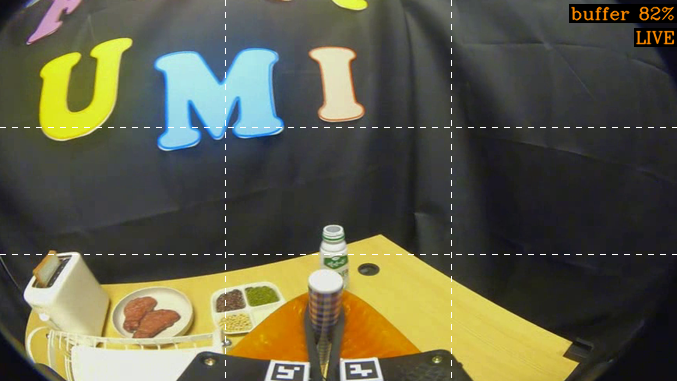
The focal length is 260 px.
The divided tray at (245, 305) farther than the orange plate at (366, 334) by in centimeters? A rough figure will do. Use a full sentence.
Compared with the orange plate at (366, 334), the divided tray at (245, 305) is farther from the lens by 35 cm.

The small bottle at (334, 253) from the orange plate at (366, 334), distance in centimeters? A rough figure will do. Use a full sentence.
As the crow flies, the small bottle at (334, 253) to the orange plate at (366, 334) is 33 cm.

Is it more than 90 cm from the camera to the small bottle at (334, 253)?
no

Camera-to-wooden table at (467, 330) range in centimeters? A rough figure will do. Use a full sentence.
The wooden table at (467, 330) has a depth from the camera of 36 cm.

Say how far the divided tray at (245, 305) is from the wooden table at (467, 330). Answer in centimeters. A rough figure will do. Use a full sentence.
Measured point to point, the divided tray at (245, 305) and the wooden table at (467, 330) are 44 cm apart.

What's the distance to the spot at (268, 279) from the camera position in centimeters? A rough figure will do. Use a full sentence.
The z-distance from the camera to the spot at (268, 279) is 55 cm.

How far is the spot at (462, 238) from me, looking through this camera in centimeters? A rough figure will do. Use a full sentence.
The spot at (462, 238) sits 86 cm from the camera.

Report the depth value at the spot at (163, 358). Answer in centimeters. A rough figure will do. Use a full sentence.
Judging by eye, the spot at (163, 358) is 25 cm from the camera.

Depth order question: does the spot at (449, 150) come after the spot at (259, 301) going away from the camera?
yes

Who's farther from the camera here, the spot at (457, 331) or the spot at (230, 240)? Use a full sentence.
Checking the spot at (457, 331) against the spot at (230, 240), the farther from the camera turns out to be the spot at (230, 240).

